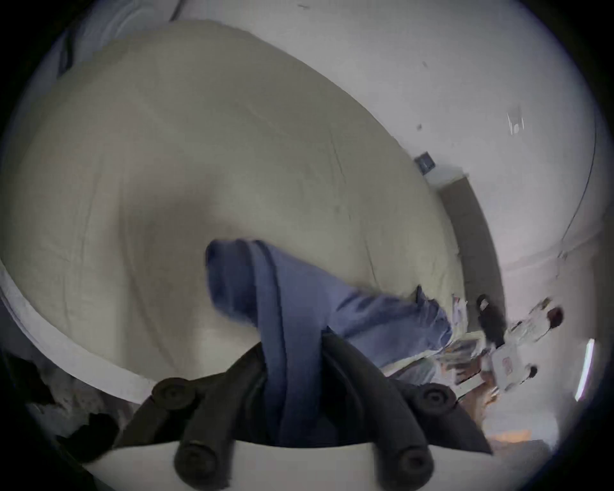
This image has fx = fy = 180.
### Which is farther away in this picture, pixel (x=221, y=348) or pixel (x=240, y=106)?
Pixel (x=240, y=106)

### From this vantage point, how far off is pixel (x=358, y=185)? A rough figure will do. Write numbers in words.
Forty centimetres

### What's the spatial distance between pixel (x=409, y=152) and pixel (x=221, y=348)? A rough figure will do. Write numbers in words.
One hundred forty-three centimetres

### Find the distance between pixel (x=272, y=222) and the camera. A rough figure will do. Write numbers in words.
Twenty-four centimetres

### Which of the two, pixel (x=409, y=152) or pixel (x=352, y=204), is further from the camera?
Pixel (x=409, y=152)

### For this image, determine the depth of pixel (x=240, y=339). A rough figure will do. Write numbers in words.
Seventeen centimetres

